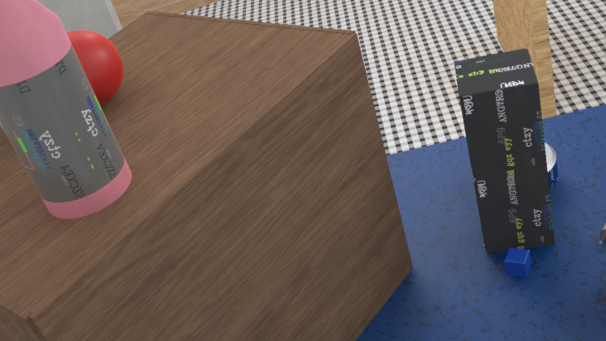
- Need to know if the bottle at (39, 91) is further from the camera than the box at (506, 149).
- No
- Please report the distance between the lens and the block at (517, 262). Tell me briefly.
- Roughly 30.5 inches.
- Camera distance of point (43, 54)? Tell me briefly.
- Depth: 19.5 inches.
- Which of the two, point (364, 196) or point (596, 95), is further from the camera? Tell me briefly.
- Point (596, 95), by depth.
